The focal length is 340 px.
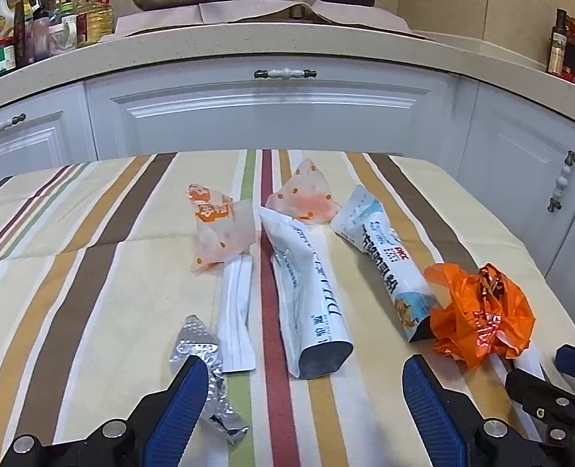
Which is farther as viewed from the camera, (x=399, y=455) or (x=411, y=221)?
(x=411, y=221)

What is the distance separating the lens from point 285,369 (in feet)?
0.548

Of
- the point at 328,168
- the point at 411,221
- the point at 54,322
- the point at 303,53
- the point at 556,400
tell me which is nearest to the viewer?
the point at 556,400

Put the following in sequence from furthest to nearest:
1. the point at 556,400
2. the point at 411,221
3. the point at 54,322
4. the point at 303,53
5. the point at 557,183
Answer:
the point at 303,53, the point at 557,183, the point at 411,221, the point at 54,322, the point at 556,400

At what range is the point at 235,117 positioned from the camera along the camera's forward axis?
641 millimetres

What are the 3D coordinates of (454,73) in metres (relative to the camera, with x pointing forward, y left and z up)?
(0.661, -0.376, 0.386)

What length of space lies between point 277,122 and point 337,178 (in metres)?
0.344

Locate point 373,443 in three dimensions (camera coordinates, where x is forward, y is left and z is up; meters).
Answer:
(0.130, -0.039, -0.095)

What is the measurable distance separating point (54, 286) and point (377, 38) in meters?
0.669

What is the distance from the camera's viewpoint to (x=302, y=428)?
13.8cm

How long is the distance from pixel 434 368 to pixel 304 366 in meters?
0.075

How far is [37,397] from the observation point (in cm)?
13.8

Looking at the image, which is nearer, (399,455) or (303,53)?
(399,455)

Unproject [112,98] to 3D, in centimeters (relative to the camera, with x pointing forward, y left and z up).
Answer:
(56.2, 33.9, 27.0)

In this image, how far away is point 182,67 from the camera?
564 millimetres

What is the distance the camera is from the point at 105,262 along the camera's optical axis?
23.9 centimetres

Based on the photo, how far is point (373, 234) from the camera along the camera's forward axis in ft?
0.728

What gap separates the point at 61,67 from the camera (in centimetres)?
48.0

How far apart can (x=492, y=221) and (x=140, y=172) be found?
1.330ft

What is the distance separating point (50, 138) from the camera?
1.802ft

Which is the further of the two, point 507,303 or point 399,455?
point 507,303

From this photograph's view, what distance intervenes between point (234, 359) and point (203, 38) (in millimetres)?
570

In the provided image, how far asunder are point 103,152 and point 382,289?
63.1cm
